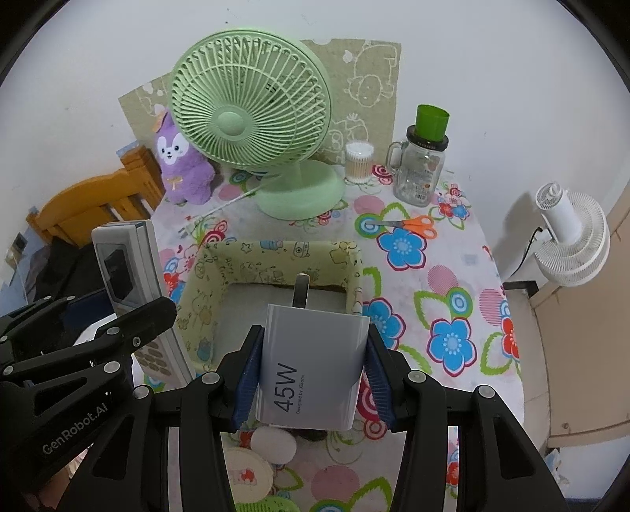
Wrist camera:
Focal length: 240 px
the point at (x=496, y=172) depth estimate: 0.461 m.
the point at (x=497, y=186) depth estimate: 0.497 m.
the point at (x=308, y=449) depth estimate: 0.229 m.
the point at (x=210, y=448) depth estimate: 0.046 m.
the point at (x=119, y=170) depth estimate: 0.442 m.
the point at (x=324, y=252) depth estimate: 0.268 m.
